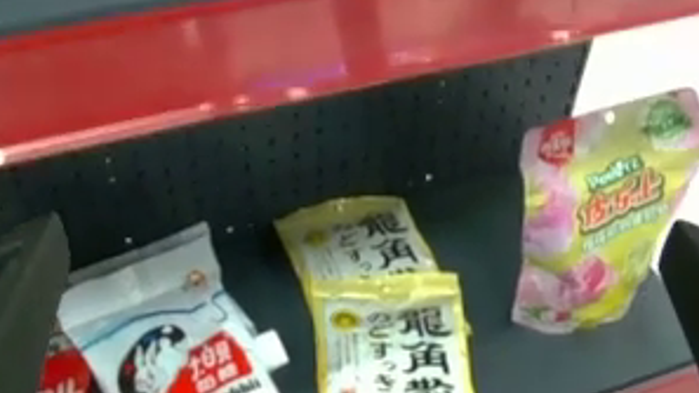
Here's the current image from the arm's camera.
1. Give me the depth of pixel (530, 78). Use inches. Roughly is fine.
31 inches
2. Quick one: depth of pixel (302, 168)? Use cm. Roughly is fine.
75 centimetres
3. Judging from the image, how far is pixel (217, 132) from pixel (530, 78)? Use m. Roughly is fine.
0.32 metres
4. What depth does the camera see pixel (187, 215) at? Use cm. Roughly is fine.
73 centimetres
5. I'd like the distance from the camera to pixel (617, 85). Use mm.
847 millimetres
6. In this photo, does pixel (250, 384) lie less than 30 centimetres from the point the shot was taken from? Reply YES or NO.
NO
